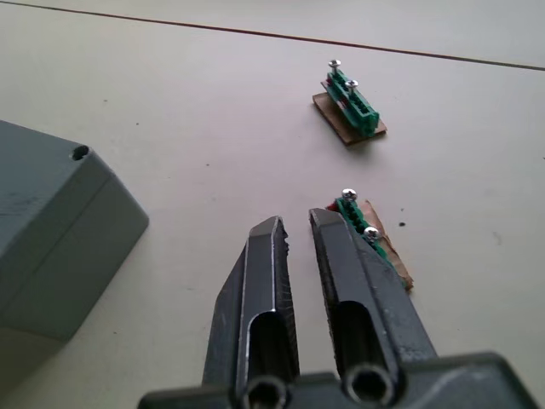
Need depth of the spot at x=543, y=340 from the camera.
125 millimeters

Estimate the distance that separates the spot at x=114, y=308 and the spot at x=91, y=268.
19 millimeters

How far is the spot at x=144, y=213 located from the spot at x=543, y=340?
175 millimeters

The spot at x=484, y=236 or the spot at x=13, y=296: which one is farther away from the camera?
The spot at x=484, y=236

How far away from the viewer does the spot at x=144, y=213 sit?
160 millimeters

